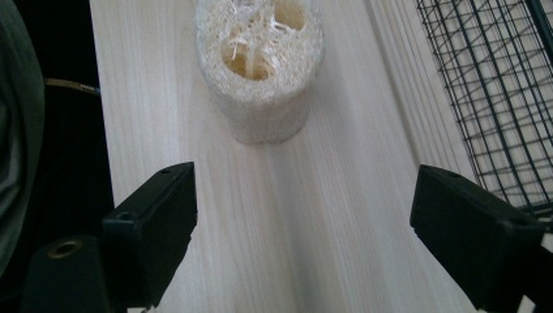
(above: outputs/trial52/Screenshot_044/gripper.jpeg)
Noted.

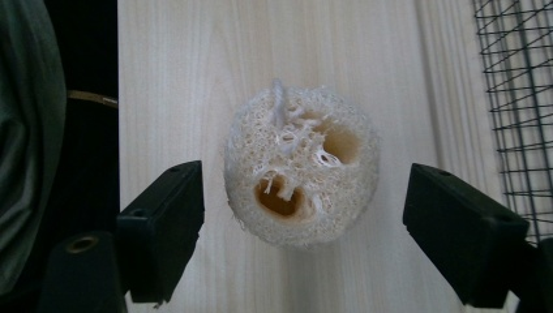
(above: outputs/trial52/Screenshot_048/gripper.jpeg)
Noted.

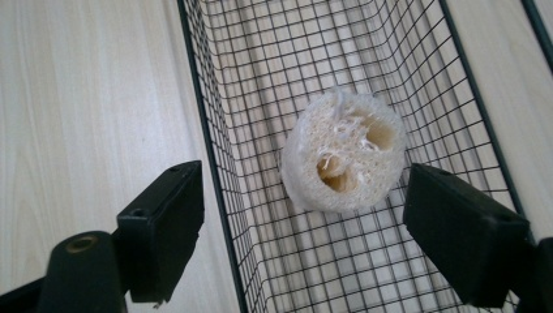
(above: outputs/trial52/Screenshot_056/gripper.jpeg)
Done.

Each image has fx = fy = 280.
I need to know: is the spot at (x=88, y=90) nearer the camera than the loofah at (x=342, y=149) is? no
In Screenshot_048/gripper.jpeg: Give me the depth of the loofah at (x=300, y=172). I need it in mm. Looks like 102 millimetres.
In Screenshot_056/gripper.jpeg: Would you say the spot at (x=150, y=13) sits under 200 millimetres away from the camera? no
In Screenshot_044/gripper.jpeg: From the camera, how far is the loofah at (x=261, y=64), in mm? 123 millimetres or so.
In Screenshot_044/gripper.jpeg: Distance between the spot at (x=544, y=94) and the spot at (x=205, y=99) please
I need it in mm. Straight line: 244 millimetres.
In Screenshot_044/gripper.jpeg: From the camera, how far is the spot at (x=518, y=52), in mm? Looks like 207 millimetres.
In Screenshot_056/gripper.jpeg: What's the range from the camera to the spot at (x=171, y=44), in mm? It's roughly 244 millimetres from the lens.
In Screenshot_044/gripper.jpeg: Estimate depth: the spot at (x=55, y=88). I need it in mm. 302 millimetres.
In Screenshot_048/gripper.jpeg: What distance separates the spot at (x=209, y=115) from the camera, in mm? Maybe 189 millimetres.
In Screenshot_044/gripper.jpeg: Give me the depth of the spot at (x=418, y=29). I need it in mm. The spot at (x=418, y=29) sits about 213 millimetres away.
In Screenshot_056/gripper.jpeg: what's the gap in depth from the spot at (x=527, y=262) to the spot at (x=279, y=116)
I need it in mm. Just about 168 millimetres.
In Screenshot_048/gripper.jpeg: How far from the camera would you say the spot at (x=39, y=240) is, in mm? Somewhere near 262 millimetres.
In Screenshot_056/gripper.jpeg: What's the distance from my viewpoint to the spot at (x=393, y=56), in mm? It's 230 millimetres away.
